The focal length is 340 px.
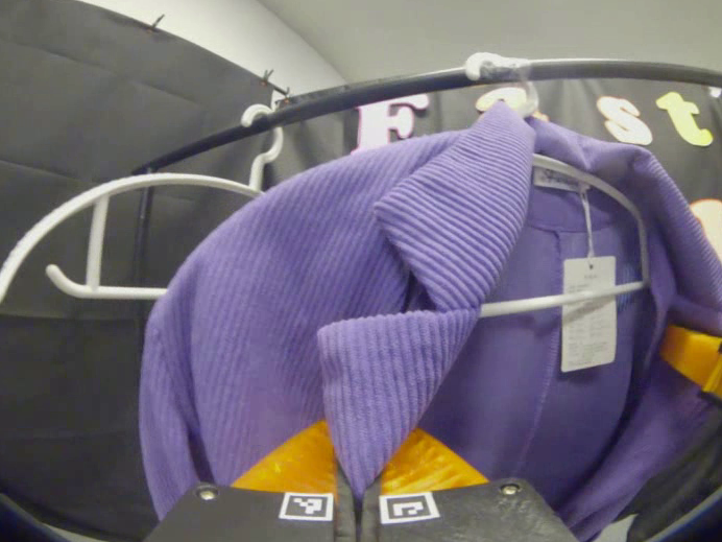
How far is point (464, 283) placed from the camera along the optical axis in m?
0.115

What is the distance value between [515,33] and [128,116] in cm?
256.5

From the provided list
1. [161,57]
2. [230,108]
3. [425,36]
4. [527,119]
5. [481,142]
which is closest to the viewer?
[481,142]

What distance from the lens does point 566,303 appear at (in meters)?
0.188

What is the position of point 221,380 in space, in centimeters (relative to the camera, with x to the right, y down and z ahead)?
(-5.5, 5.1, 11.9)

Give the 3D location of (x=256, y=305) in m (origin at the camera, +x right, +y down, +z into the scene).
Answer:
(-0.042, 0.016, 0.129)

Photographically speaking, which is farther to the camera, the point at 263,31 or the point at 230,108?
the point at 263,31

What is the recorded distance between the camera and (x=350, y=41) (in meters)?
2.002

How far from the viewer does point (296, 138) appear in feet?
3.647

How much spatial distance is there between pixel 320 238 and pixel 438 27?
8.683 ft

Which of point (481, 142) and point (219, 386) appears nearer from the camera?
point (219, 386)

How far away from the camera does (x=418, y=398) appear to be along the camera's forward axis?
0.108m

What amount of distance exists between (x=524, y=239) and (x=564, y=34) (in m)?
2.717

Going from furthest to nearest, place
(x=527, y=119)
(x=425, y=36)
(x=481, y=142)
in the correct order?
(x=425, y=36), (x=527, y=119), (x=481, y=142)

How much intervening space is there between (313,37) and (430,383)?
2782 mm

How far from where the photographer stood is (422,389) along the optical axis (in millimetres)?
108

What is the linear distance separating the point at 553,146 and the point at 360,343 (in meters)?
0.186

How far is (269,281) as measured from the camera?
132 mm

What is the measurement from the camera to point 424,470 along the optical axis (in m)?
0.091

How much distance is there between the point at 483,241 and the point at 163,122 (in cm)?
107.2

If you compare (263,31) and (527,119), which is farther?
(263,31)

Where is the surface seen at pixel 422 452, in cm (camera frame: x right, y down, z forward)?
(2.2, 7.5, 10.3)

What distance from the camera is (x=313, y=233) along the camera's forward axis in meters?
0.138
